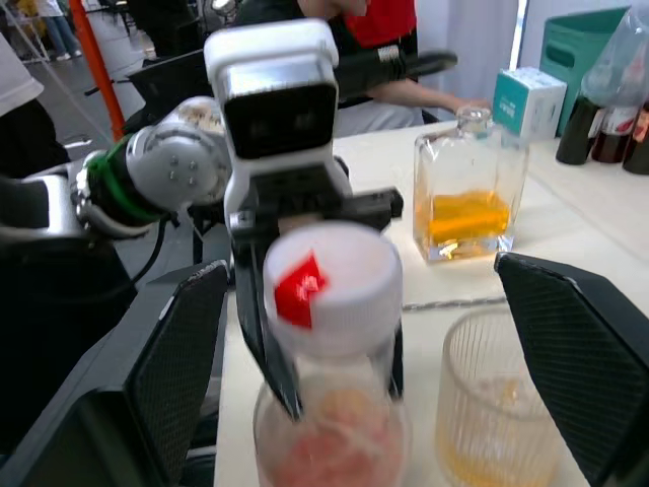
Along the viewing direction, how far away is the square bottle at pixel x=466, y=200, in inches? -> 14.7
the surface at x=344, y=285 vs the surface at x=121, y=170, which is further away -> surface at x=121, y=170
Would the surface at x=551, y=53 be more than 10 in from the camera in this shot? True or false? -> true
